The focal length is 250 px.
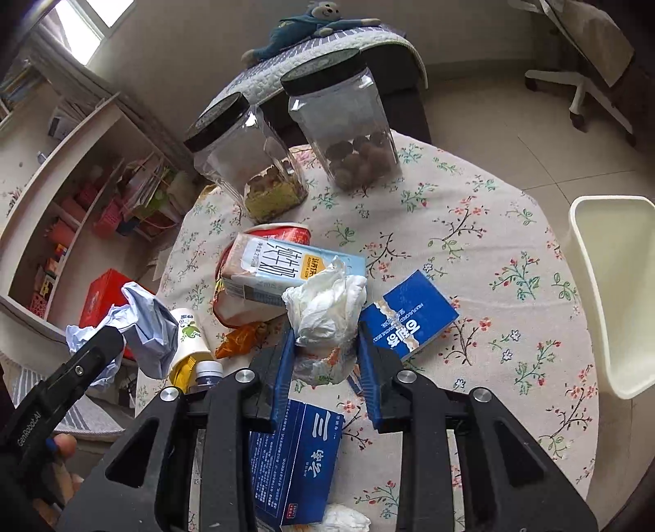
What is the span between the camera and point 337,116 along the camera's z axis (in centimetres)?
22.5

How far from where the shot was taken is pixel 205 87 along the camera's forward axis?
0.848 metres

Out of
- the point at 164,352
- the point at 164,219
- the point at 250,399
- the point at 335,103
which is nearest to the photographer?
the point at 250,399

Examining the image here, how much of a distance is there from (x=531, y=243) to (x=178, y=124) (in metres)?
1.450

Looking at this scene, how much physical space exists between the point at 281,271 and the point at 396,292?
0.096 m

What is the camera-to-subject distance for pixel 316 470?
14.1cm

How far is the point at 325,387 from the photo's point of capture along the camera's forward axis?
20.9 centimetres

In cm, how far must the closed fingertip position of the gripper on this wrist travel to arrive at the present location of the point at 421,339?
8.8

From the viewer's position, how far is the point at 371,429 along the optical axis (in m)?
0.174

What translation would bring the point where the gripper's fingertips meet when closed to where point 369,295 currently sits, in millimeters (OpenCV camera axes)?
(38, -10, 105)

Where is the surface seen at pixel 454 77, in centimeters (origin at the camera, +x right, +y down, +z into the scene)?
(59.0, -88.4, 81.3)

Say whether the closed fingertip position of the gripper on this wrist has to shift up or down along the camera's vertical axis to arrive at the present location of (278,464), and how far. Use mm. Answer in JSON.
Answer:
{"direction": "down", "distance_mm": 103}

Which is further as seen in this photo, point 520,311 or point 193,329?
point 193,329

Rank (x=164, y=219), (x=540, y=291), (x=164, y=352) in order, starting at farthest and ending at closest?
(x=164, y=219)
(x=540, y=291)
(x=164, y=352)

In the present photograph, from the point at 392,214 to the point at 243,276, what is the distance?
0.552 feet

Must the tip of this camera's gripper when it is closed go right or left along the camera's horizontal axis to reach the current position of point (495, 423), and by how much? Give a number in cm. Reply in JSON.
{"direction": "right", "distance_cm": 4.8}

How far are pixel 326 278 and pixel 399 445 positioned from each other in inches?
6.02

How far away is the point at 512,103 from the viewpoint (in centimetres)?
60.9

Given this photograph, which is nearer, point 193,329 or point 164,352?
point 164,352

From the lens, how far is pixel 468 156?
1.925ft

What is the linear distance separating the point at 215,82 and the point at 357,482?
1.342 meters

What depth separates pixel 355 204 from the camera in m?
0.290

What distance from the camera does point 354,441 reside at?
0.570 ft

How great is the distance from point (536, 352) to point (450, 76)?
1.231 m

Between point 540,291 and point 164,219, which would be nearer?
point 540,291

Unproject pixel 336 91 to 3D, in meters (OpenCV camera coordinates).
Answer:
(0.009, -0.169, 0.199)

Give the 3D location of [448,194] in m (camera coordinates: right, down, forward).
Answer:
(0.135, -0.082, 0.252)
